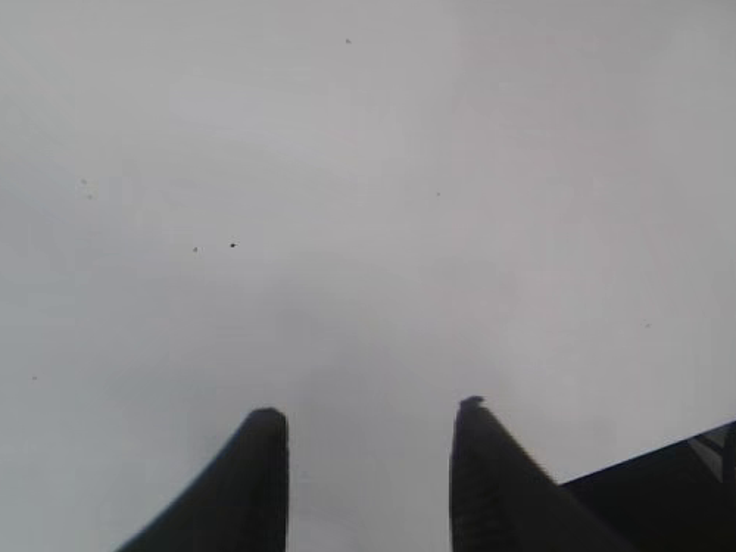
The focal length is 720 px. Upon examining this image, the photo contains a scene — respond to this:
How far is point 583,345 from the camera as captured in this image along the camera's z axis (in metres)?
0.28

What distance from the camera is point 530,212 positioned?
27.0 cm

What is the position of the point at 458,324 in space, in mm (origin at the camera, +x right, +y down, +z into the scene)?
(34, 18, 272)

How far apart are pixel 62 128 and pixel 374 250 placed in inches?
4.38

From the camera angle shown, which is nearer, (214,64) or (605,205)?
(214,64)

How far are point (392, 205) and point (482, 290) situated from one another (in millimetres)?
48

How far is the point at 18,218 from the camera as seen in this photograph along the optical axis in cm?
23.4

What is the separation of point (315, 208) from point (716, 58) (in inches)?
6.33

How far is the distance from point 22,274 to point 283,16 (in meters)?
0.12

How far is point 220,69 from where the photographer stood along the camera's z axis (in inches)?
9.42

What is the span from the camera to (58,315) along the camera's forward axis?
0.24 meters

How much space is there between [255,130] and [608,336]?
0.16 metres

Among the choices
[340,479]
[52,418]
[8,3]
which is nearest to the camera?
[8,3]

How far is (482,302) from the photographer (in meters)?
0.27

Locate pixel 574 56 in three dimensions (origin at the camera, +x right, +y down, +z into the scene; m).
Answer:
(0.075, -0.079, 0.263)

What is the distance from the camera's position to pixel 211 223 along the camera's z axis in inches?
9.73

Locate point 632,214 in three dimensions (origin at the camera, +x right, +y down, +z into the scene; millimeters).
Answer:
(101, -24, 279)

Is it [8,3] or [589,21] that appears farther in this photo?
[589,21]

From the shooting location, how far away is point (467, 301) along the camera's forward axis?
0.27 m

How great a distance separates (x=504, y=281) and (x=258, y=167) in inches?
3.96

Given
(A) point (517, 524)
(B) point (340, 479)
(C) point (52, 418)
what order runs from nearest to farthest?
(A) point (517, 524)
(C) point (52, 418)
(B) point (340, 479)

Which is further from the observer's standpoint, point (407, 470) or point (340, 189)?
point (407, 470)

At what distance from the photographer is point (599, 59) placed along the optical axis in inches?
10.45
